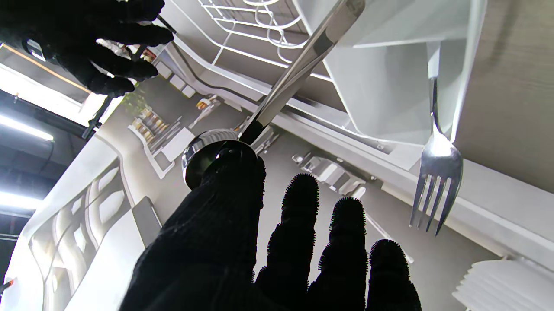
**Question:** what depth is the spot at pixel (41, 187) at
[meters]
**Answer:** About 3.445 m

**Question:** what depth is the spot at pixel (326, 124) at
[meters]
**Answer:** About 0.490 m

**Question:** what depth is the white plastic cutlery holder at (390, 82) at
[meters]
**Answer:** About 0.149 m

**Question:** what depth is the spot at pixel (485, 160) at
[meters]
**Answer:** About 0.310 m

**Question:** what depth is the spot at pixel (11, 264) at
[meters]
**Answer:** About 0.916 m

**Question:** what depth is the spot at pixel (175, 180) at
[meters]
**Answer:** About 0.592 m

